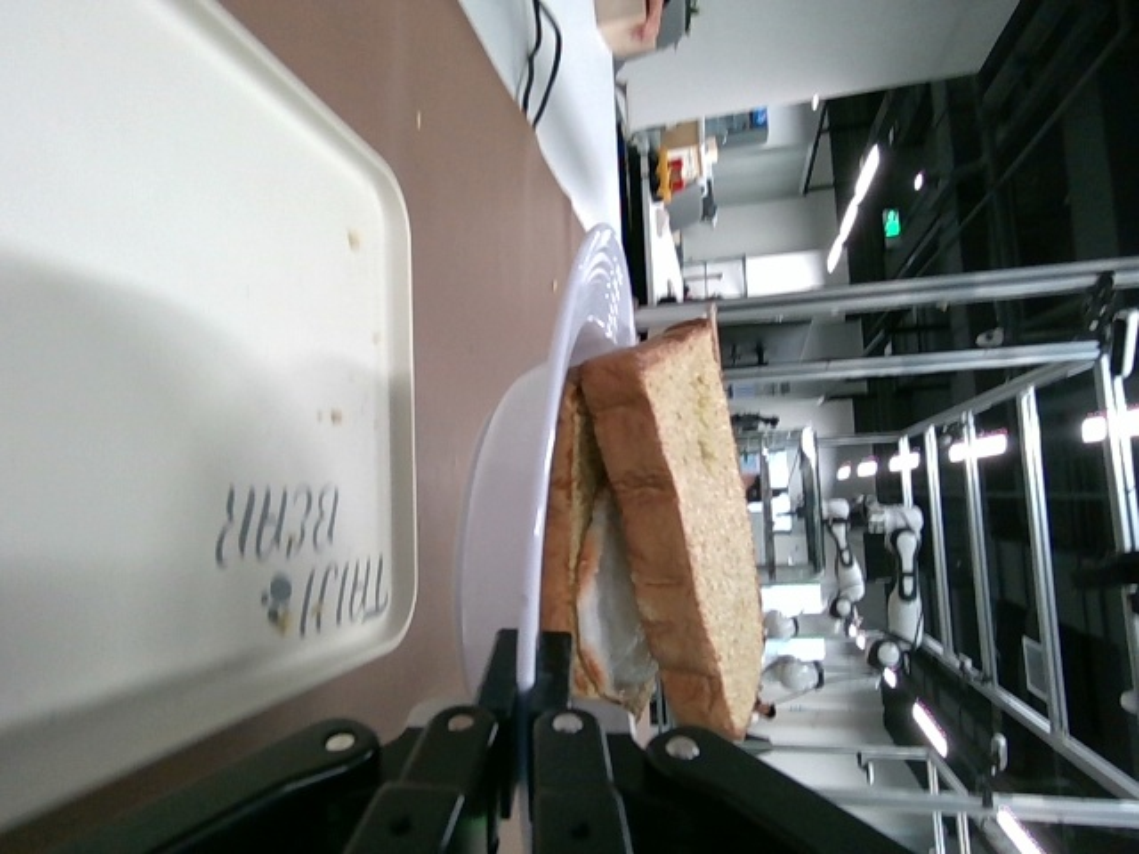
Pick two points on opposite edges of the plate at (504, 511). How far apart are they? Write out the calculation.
Physical size ≈ 14.2 cm
Opposite edges: (468, 688), (607, 226)
Apparent size = sqrt((607 - 468)^2 + (688 - 226)^2) = 482 px
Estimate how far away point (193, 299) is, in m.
0.25
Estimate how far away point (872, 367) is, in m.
1.89
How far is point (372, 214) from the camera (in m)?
0.39
